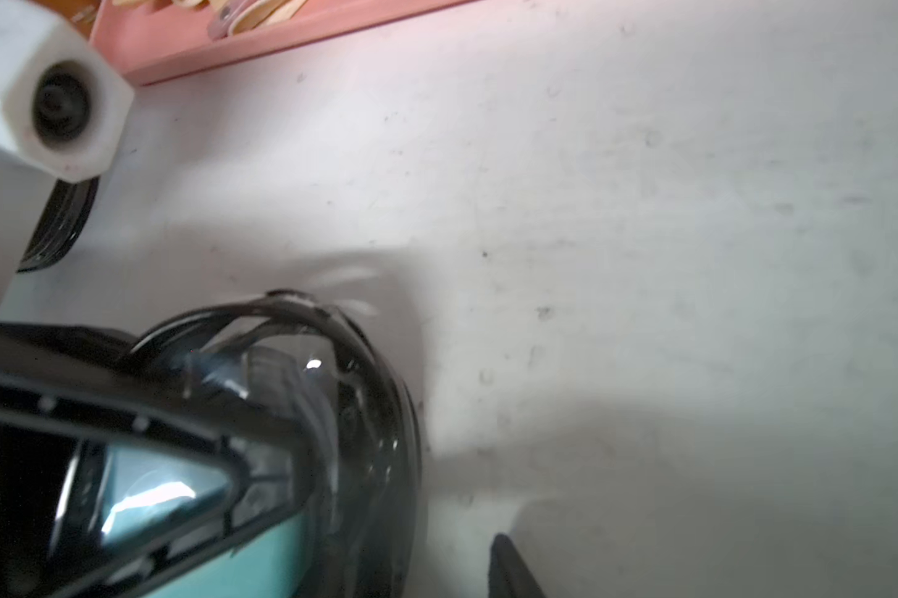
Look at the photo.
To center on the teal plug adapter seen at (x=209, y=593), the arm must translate left.
